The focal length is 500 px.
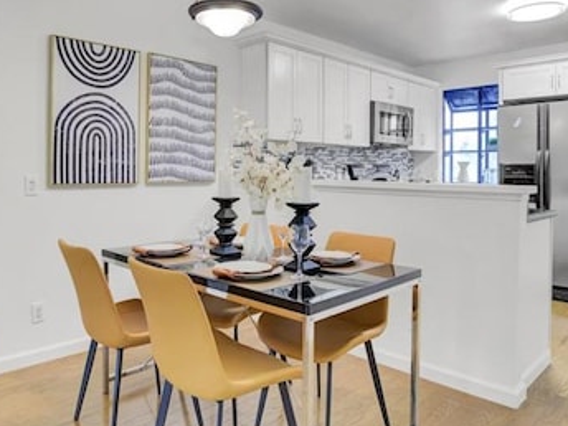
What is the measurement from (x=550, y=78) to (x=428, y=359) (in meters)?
3.43

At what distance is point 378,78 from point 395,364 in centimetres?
319

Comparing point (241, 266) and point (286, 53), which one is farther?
point (286, 53)

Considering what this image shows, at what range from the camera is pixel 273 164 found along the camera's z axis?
2.10 metres

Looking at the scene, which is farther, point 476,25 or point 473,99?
point 473,99

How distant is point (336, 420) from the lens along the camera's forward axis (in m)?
2.52

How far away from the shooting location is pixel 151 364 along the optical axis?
9.87 ft

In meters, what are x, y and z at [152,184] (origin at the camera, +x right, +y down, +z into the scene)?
(-0.97, -0.22, 3.62)

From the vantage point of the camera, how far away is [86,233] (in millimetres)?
3272

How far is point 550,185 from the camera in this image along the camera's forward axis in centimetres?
497

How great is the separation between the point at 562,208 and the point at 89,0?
14.6 feet

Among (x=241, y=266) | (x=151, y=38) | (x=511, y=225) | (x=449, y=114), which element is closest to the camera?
(x=241, y=266)

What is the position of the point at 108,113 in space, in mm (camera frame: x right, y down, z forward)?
(-1194, -678, 3287)

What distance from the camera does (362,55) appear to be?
574cm

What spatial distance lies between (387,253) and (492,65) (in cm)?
440

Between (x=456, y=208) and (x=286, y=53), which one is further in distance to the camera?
(x=286, y=53)

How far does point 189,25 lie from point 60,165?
1.50 metres

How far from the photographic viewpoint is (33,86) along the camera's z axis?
2.93m

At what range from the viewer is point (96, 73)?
3.19m

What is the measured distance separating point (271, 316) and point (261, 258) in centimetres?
31

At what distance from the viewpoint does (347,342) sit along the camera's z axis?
2.13 m

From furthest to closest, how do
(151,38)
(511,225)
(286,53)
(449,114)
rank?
(449,114), (286,53), (151,38), (511,225)

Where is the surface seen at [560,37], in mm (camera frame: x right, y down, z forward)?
(2763, -1785, 5233)
